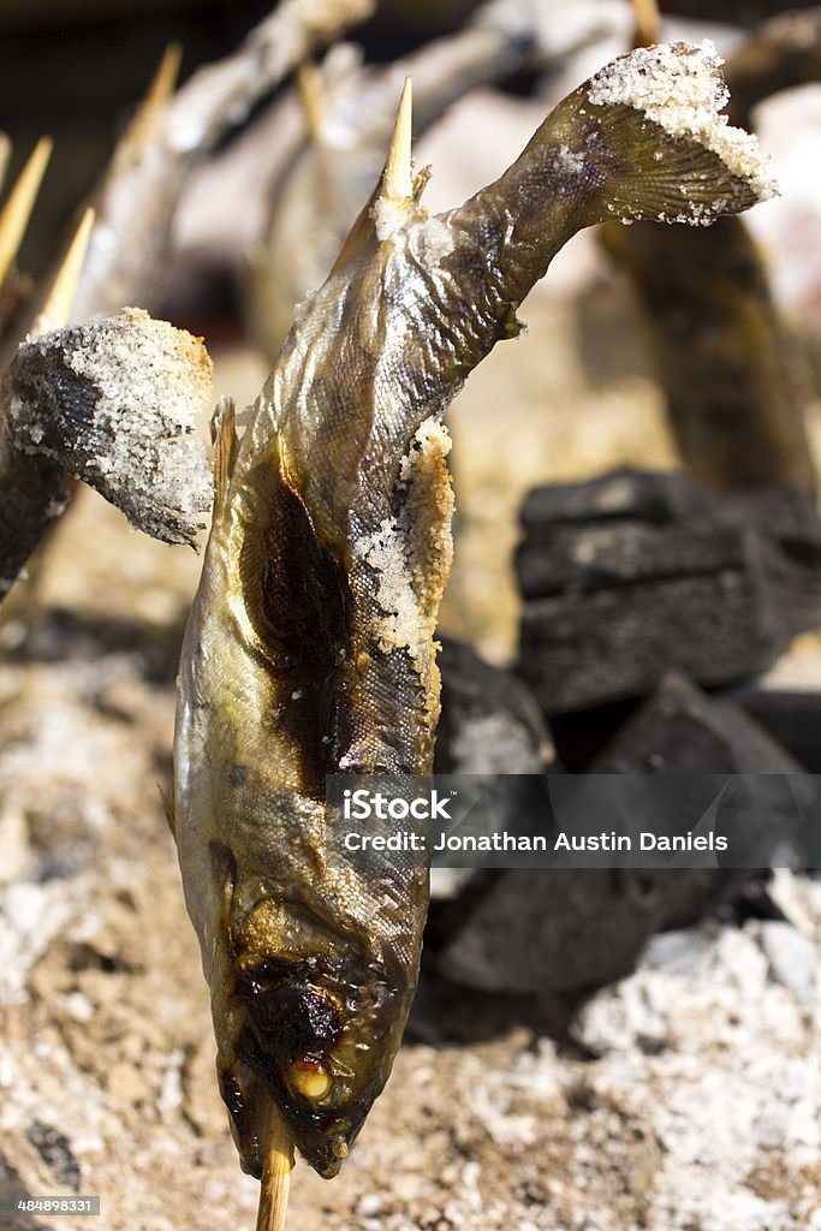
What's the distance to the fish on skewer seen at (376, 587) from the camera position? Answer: The fish on skewer seen at (376, 587) is at a depth of 0.283 m.
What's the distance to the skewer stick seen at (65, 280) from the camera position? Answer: The skewer stick seen at (65, 280) is at a depth of 0.326 m.
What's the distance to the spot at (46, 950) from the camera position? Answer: The spot at (46, 950) is at a depth of 0.407 m.
